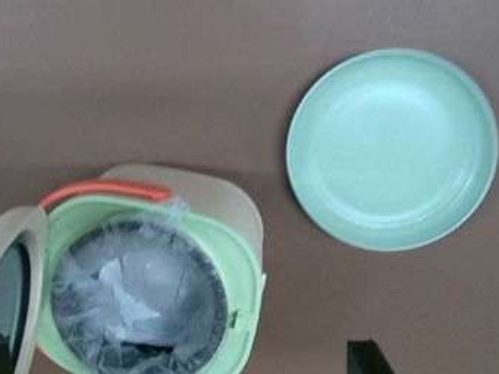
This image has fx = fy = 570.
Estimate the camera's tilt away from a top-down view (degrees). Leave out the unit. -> 16
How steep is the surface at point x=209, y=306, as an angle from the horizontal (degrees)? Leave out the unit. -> 6
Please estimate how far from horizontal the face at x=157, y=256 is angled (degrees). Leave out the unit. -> 18
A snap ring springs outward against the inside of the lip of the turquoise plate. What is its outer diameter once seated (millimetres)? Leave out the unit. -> 187
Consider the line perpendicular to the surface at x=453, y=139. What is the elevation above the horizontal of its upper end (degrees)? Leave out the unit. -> 76
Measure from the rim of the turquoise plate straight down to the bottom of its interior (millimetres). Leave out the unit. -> 15
